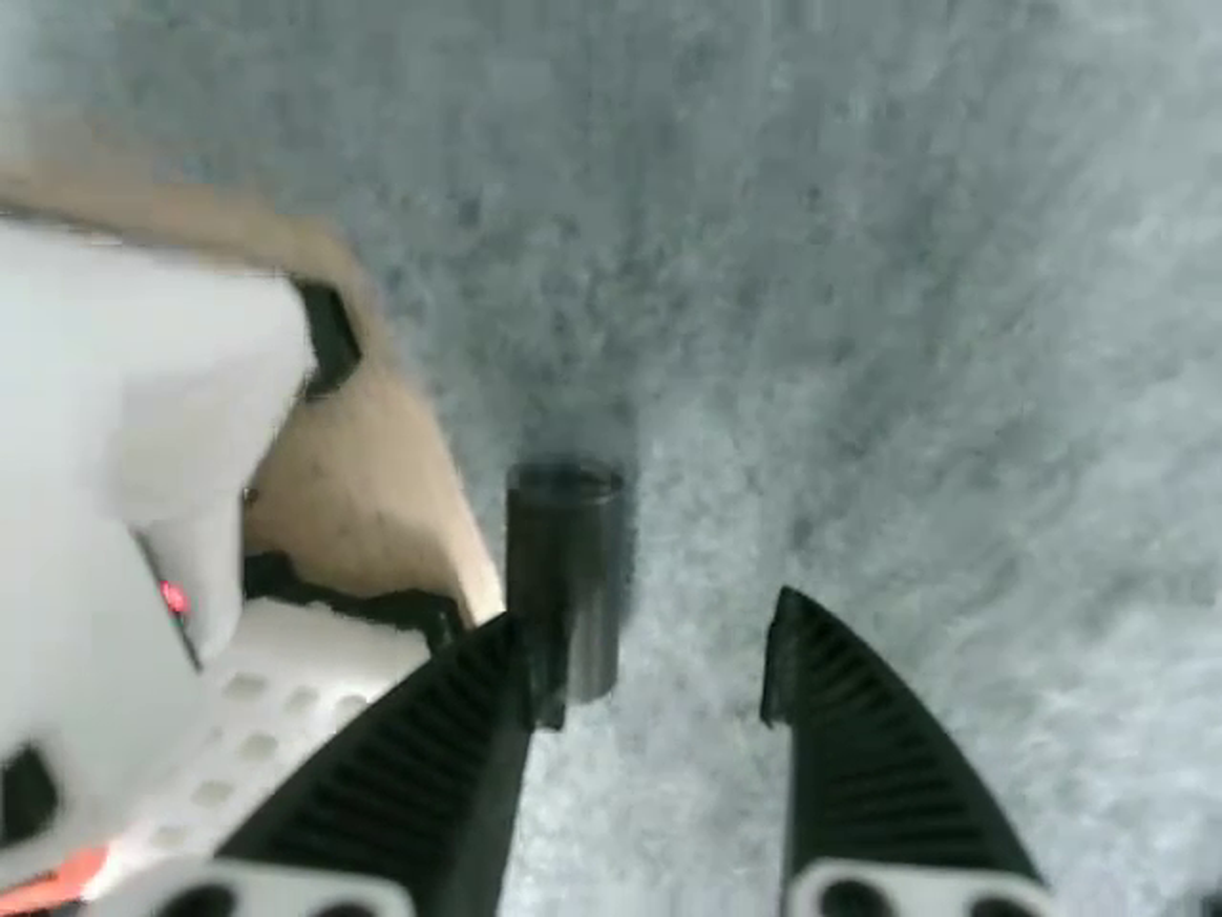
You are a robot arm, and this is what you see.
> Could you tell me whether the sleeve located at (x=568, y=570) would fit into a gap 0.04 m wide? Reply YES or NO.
YES
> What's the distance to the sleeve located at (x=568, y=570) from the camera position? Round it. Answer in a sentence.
The camera is 0.13 m from the sleeve located at (x=568, y=570).
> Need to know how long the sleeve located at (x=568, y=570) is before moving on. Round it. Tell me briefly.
Best guess, 0.04 m.
